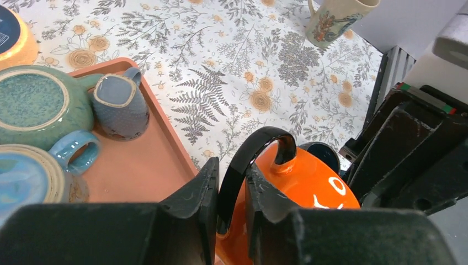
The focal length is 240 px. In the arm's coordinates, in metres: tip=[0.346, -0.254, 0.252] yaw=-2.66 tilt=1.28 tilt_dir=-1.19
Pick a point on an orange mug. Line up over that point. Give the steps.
Orange mug: pixel (301, 176)
Spot straight below the gripper: (231, 164)
Error right in the image ≈ 0.042 m
Error up in the image ≈ -0.007 m
Image right, in the arm's axes = (cos(yaw), sin(yaw)) = (cos(-2.66), sin(-2.66)) = (-0.886, -0.463)
Image up, in the arm's axes = (-sin(yaw), cos(yaw)) = (0.463, -0.886)
Move = error right · image right + error up · image up = 0.042 · (-0.886, -0.463) + (-0.007) · (0.463, -0.886) = (-0.040, -0.013) m
New position = tip + move = (0.346, -0.254) + (-0.040, -0.013) = (0.306, -0.267) m
Distance to move = √((-0.040)² + (-0.013)²) = 0.042 m
Already lined up (within 0.02 m)? 0.042 ≥ 0.02, so no
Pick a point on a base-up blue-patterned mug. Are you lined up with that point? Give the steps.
Base-up blue-patterned mug: pixel (119, 103)
Spot straight below the gripper: (231, 164)
Error right in the image ≈ -0.094 m
Error up in the image ≈ 0.095 m
Image right, in the arm's axes = (cos(yaw), sin(yaw)) = (cos(-2.66), sin(-2.66)) = (-0.886, -0.463)
Image up, in the arm's axes = (-sin(yaw), cos(yaw)) = (0.463, -0.886)
Move = error right · image right + error up · image up = -0.094 · (-0.886, -0.463) + 0.095 · (0.463, -0.886) = (0.127, -0.041) m
New position = tip + move = (0.346, -0.254) + (0.127, -0.041) = (0.473, -0.295) m
Distance to move = √(0.127² + (-0.041)²) = 0.133 m
Lined up (within 0.02 m)? 0.133 ≥ 0.02, so no
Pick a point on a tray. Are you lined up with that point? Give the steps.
Tray: pixel (143, 167)
Spot straight below the gripper: (231, 164)
Error right in the image ≈ -0.062 m
Error up in the image ≈ 0.046 m
Image right, in the arm's axes = (cos(yaw), sin(yaw)) = (cos(-2.66), sin(-2.66)) = (-0.886, -0.463)
Image up, in the arm's axes = (-sin(yaw), cos(yaw)) = (0.463, -0.886)
Move = error right · image right + error up · image up = -0.062 · (-0.886, -0.463) + 0.046 · (0.463, -0.886) = (0.076, -0.012) m
New position = tip + move = (0.346, -0.254) + (0.076, -0.012) = (0.422, -0.266) m
Distance to move = √(0.076² + (-0.012)²) = 0.077 m
Lined up (within 0.02 m)? 0.077 ≥ 0.02, so no
